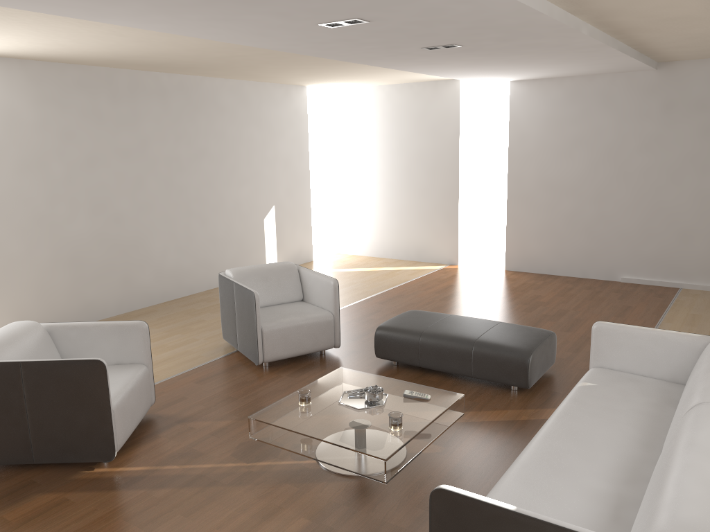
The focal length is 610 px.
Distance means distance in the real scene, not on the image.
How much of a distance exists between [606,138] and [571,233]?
1237 mm

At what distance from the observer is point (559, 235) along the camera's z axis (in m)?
7.98

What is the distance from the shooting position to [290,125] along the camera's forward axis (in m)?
8.74

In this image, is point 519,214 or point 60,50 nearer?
point 60,50

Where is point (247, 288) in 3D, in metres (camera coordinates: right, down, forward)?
(-0.85, 0.18, 4.90)

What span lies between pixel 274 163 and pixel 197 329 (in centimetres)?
322

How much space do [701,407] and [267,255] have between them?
6667 mm

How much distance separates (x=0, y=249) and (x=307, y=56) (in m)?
3.33

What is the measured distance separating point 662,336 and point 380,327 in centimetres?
209

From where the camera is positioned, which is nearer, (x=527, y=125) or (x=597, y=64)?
(x=597, y=64)

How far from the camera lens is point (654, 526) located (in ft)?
5.86

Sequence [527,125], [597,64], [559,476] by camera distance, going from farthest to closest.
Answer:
[527,125] > [597,64] > [559,476]

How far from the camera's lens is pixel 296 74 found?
7.37m

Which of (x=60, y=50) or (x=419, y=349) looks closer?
(x=419, y=349)

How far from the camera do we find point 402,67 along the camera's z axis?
20.4 ft

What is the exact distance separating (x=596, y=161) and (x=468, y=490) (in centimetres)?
555

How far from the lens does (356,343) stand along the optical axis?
5.56 metres

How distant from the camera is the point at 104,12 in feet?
11.0

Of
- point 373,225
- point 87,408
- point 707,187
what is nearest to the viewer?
point 87,408

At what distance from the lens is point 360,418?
337 cm

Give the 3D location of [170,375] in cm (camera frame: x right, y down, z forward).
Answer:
(-146, 87, 488)

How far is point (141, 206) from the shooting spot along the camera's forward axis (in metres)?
6.79

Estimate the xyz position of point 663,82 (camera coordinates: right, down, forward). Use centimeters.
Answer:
(351, -210, 701)
